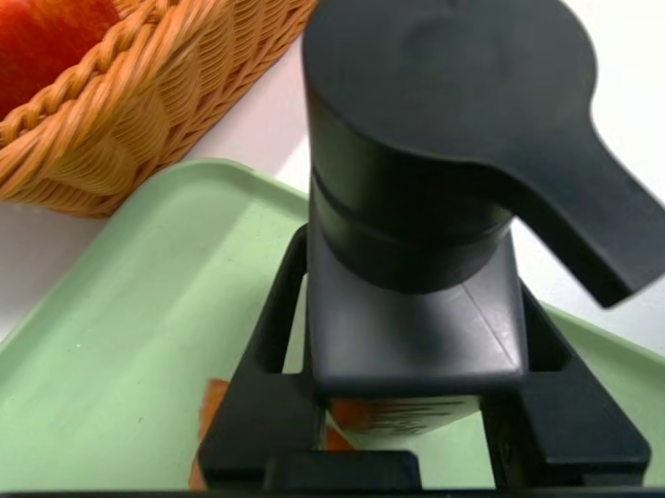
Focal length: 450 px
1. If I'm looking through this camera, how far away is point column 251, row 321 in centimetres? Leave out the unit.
18.0
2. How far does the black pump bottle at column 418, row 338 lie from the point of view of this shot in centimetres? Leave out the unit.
6.4
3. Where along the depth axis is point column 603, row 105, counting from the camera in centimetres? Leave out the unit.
21.5
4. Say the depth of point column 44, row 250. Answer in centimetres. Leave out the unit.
20.6
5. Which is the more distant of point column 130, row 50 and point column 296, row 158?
point column 296, row 158
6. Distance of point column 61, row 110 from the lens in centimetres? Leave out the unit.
12.1
